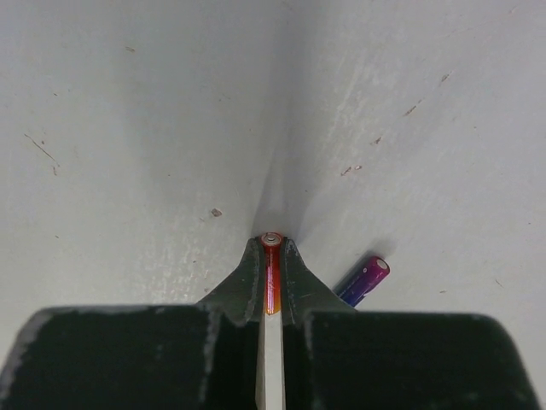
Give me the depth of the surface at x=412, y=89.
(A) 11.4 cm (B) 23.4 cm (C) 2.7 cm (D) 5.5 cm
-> (A) 11.4 cm
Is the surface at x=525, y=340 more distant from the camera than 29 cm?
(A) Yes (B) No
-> (B) No
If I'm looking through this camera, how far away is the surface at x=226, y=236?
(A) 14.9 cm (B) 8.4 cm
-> (A) 14.9 cm
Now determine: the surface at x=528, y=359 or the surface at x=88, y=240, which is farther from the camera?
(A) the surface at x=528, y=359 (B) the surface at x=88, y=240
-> (A) the surface at x=528, y=359
